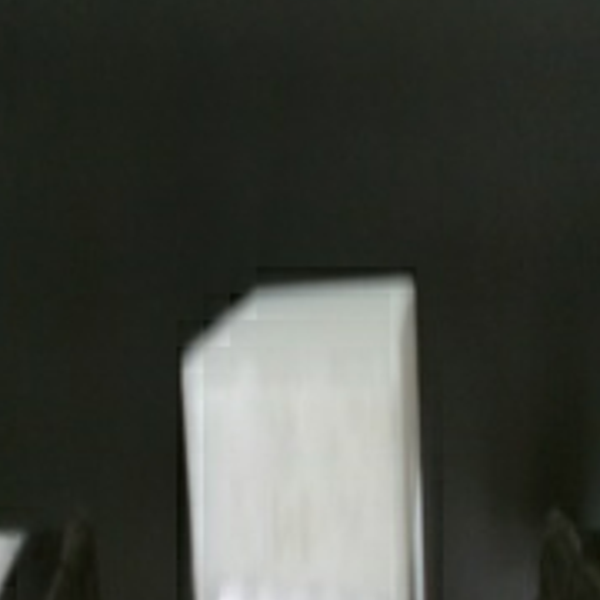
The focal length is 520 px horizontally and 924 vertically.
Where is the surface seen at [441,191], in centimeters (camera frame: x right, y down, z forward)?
(2.4, -1.0, 9.1)

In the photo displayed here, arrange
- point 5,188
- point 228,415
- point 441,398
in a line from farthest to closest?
point 5,188, point 441,398, point 228,415

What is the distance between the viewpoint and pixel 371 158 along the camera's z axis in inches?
3.67

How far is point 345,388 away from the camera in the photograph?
0.066m

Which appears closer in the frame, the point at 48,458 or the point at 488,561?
the point at 488,561

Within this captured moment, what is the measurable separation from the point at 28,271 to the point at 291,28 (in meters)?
0.067

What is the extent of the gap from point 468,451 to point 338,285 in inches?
1.11

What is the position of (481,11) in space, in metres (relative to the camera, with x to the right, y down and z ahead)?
(0.030, -0.026, 0.086)

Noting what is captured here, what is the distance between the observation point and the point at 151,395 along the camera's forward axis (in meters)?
0.110

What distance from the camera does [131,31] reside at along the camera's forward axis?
0.103 metres

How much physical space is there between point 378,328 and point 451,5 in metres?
0.034

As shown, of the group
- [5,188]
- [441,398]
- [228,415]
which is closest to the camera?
[228,415]

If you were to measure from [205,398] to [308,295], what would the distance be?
1.14 inches

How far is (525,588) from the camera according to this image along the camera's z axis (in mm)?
94

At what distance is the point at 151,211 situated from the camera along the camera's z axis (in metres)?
0.106

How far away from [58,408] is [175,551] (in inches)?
1.27

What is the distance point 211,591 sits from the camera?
7.5 cm

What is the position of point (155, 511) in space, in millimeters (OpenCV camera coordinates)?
(-31, 26, 113)

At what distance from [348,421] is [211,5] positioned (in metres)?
0.056

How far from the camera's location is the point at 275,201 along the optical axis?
0.099 metres

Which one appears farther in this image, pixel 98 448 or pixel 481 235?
pixel 98 448

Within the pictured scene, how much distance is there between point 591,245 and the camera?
0.085 meters

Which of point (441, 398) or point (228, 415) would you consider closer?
point (228, 415)
